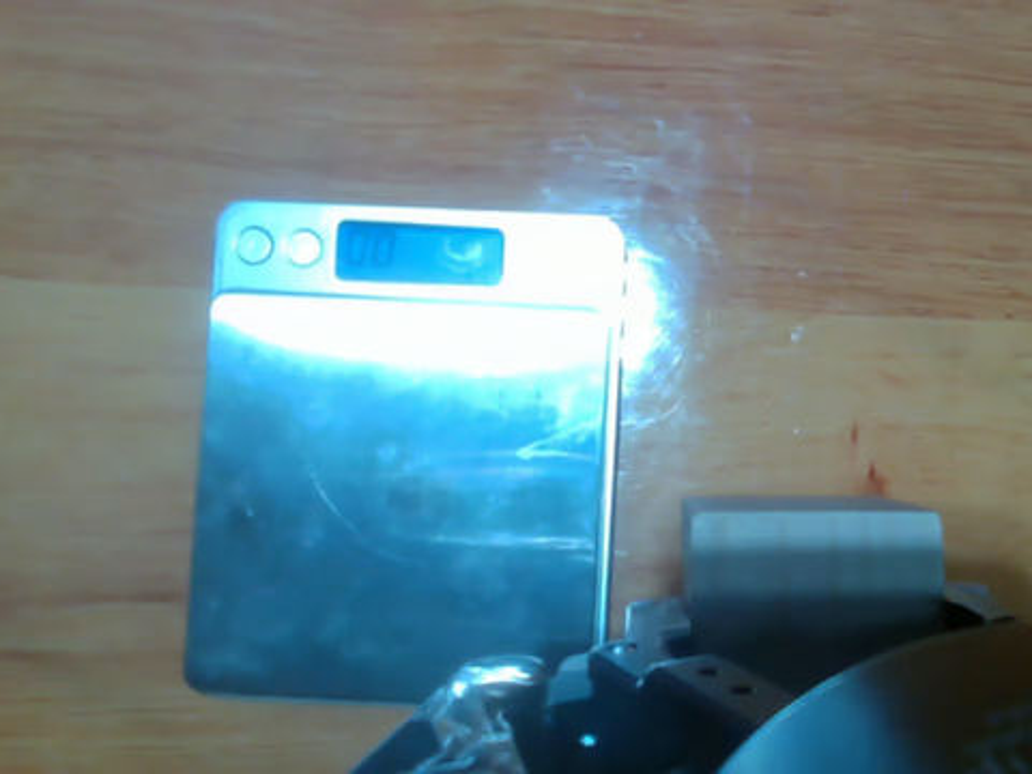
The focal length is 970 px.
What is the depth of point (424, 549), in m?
0.245
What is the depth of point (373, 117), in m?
0.265
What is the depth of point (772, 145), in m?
0.264
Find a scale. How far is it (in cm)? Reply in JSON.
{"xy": [407, 493], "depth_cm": 24.6}
